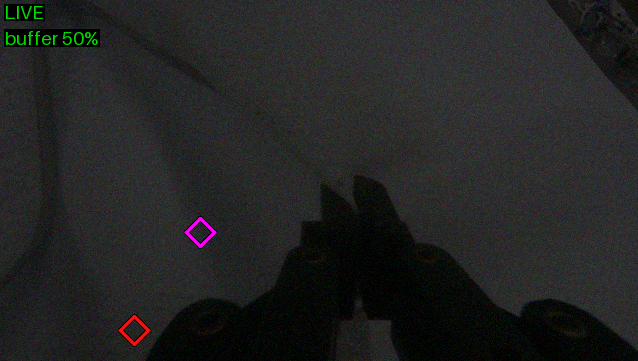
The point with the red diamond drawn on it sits 0.141m from the camera.
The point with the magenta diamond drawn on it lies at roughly 0.163m from the camera.
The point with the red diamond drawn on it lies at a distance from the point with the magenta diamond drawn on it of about 0.050m.
